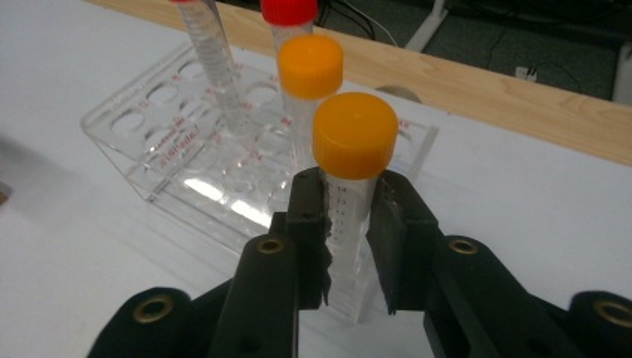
Prompt: distance from camera to the cap located at column 354, row 117?
Options: 12.0 centimeters | 4.1 centimeters | 7.1 centimeters | 20.6 centimeters
Response: 7.1 centimeters

Prompt: Width across the cap located at column 354, row 117, please. Measure in centimeters.
Response: 1.7 centimeters

